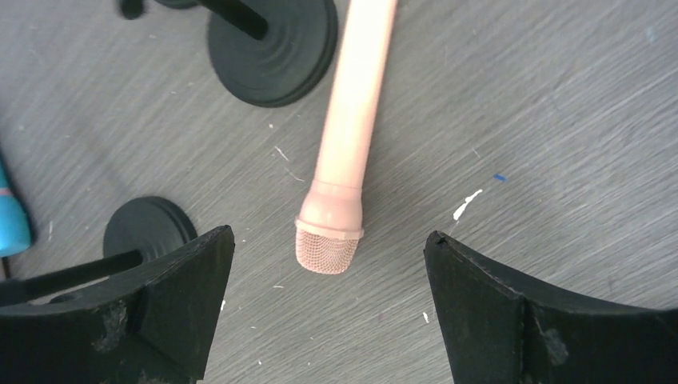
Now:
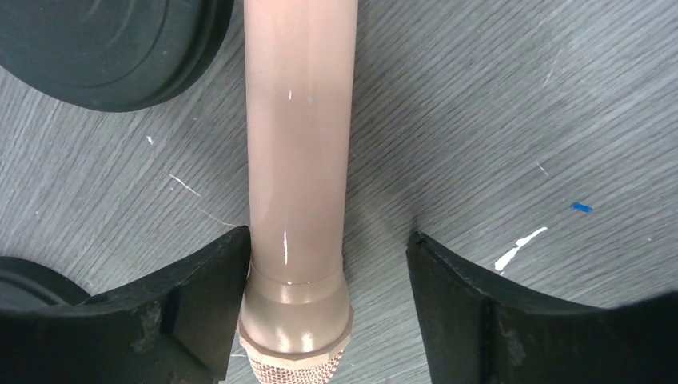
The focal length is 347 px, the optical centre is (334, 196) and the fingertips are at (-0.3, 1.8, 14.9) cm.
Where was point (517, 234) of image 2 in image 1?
[465, 194]
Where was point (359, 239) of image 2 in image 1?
[375, 192]
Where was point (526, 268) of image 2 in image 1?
[472, 218]
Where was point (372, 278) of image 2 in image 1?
[379, 221]
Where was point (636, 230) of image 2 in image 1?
[532, 194]
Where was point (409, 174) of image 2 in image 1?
[405, 152]
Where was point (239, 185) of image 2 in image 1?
[311, 155]
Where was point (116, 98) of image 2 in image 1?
[264, 97]
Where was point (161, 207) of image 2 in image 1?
[263, 166]
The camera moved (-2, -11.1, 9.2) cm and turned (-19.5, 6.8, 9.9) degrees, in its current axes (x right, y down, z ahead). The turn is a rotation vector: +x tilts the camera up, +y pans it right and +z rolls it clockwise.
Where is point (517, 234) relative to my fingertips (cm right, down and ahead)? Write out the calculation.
Match in image 1: (465, 194)
Lens distortion: small
With the camera's turn undone = (465, 194) rotated by (19.5, -6.8, -9.9) degrees = (414, 53)
Parallax in y = 53 - 234 = -181 px
Pixels from centre = 53 - 196 = -143 px
Depth = (focal length * move down - pixels from centre * move ahead) / parallax = (347 * (-11.1) - (-143) * 9.2) / (-181) = (-3851.7 - (-1315.6)) / (-181) = -2536.1 / (-181) = 14.0 cm
Right of the camera = (x - centre x) * depth / focal length = (517 - 334) * 14.0 / 347 = 7.4 cm
Down from the camera = (y - centre y) * depth / focal length = (234 - 196) * 14.0 / 347 = 1.5 cm
Offset = (right, down, depth) - fingertips = (7.4, 1.5, 14.0) - (-0.3, 1.8, 14.9) = (7.7, -0.3, -0.9) cm
Is that point where the fingertips would close? no
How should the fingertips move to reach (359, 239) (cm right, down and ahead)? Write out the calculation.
Match in image 1: (375, 192)
Lens distortion: small
With the camera's turn undone = (375, 192) rotated by (19.5, -6.8, -9.9) degrees = (323, 66)
Parallax in y = 66 - 239 = -173 px
Pixels from centre = 66 - 196 = -130 px
Depth = (focal length * move down - pixels from centre * move ahead) / parallax = (347 * (-11.1) - (-130) * 9.2) / (-173) = (-3851.7 - (-1196)) / (-173) = -2655.7 / (-173) = 15.4 cm
Right of the camera = (x - centre x) * depth / focal length = (359 - 334) * 15.4 / 347 = 1.1 cm
Down from the camera = (y - centre y) * depth / focal length = (239 - 196) * 15.4 / 347 = 1.9 cm
Offset = (right, down, depth) - fingertips = (1.1, 1.9, 15.4) - (-0.3, 1.8, 14.9) = (1.4, 0.1, 0.5) cm
Is that point where the fingertips would close? yes
